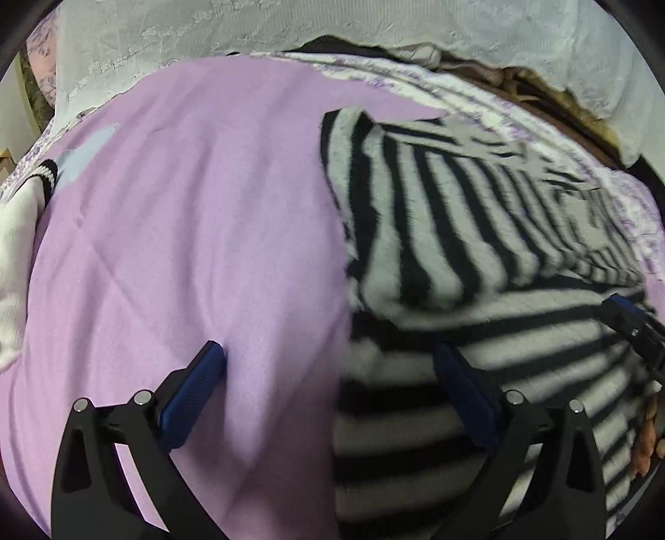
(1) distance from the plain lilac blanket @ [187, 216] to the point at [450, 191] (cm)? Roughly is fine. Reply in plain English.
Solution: The plain lilac blanket @ [187, 216] and the point at [450, 191] sit about 18 centimeters from each other.
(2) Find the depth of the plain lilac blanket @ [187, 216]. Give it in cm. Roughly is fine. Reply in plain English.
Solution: The plain lilac blanket @ [187, 216] has a depth from the camera of 14 centimeters.
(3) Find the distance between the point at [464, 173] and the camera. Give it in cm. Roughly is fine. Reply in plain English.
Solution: The point at [464, 173] sits 17 centimeters from the camera.
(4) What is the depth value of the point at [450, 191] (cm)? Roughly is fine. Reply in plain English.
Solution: Measured from the camera, the point at [450, 191] is 15 centimeters away.
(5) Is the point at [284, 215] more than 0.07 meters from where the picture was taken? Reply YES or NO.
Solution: YES.
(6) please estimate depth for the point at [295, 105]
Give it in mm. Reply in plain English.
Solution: The distance from the camera to the point at [295, 105] is 244 millimeters.
